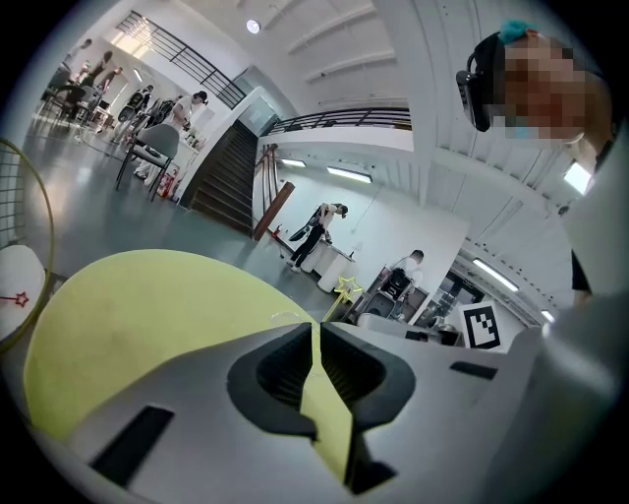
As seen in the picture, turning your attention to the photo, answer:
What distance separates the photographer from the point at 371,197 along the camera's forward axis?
117.24 inches

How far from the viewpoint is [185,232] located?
118.3 cm

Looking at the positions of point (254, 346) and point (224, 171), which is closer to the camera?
point (254, 346)

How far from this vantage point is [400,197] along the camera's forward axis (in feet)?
8.650

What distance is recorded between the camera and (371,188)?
119.43 inches

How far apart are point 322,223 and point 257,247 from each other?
3.859 feet

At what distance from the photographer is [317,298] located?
78.76 inches

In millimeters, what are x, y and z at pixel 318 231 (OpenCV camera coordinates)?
(74, -345, 2573)

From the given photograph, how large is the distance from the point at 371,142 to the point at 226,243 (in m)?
2.487

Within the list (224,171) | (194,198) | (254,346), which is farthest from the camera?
(224,171)

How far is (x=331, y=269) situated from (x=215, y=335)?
7.641ft

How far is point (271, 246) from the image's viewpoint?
9.849 ft

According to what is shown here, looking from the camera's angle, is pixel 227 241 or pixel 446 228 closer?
pixel 227 241

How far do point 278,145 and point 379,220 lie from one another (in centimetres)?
346.6

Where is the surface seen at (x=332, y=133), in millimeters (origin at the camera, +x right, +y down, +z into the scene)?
(346, -2272, 2403)

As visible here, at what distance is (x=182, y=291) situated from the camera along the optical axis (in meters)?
0.243

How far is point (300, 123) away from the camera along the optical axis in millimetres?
3596
